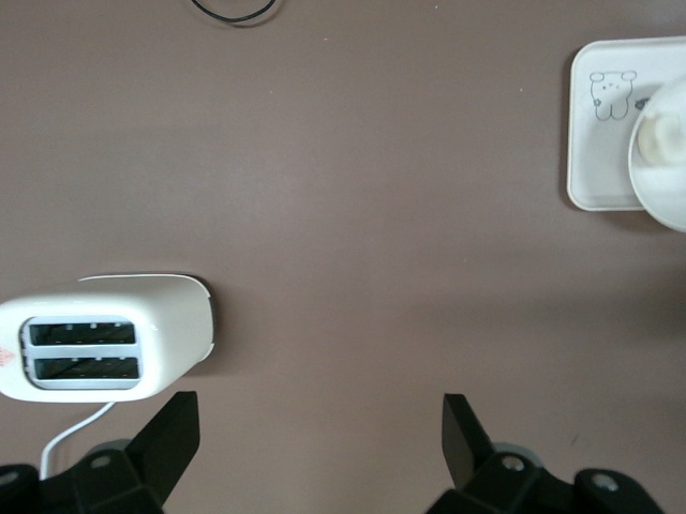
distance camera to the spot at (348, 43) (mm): 572
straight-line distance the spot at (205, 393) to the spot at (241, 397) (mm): 58
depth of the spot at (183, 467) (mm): 137
